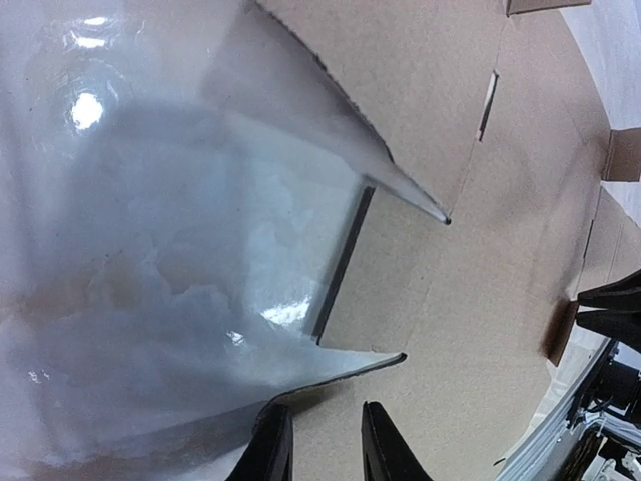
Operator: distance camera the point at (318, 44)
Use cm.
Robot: 7.9
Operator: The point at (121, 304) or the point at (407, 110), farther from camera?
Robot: point at (407, 110)
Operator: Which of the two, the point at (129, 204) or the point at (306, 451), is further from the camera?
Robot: point at (306, 451)
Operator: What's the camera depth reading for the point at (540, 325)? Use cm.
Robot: 19.1
